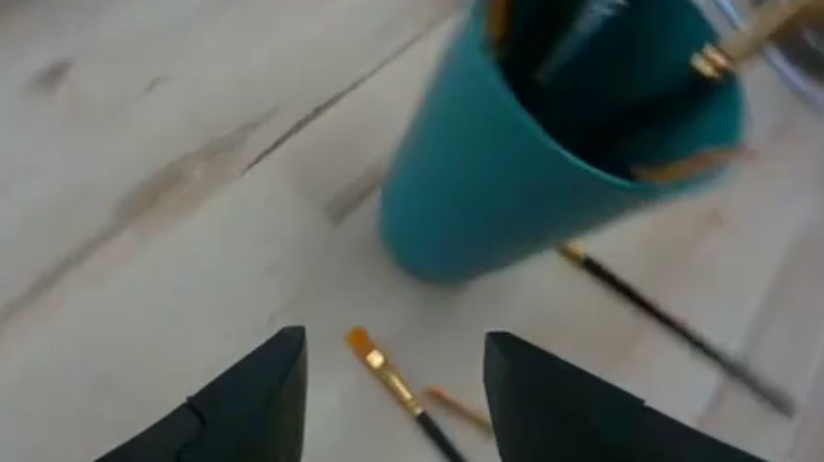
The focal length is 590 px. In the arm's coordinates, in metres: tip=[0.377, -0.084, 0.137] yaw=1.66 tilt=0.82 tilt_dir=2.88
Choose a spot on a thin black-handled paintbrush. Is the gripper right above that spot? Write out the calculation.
Thin black-handled paintbrush: at (368, 353)
Where the gripper would land: (254, 430)
Error right in the picture ~ 0.043 m
Error up in the picture ~ 0.031 m
Picture right, in the arm's axes = (cos(yaw), sin(yaw)) = (cos(1.66), sin(1.66)) = (-0.089, 0.996)
Picture up, in the arm's axes = (-sin(yaw), cos(yaw)) = (-0.996, -0.089)
Move = error right * picture right + error up * picture up = 0.043 * (-0.089, 0.996) + 0.031 * (-0.996, -0.089) = (-0.035, 0.040) m
New position = tip + move = (0.377, -0.084) + (-0.035, 0.040) = (0.342, -0.044) m
Distance to move = sqrt((-0.035)**2 + 0.040**2) = 0.053 m
Lined up (within 0.02 m)? 0.053 >= 0.02, so no
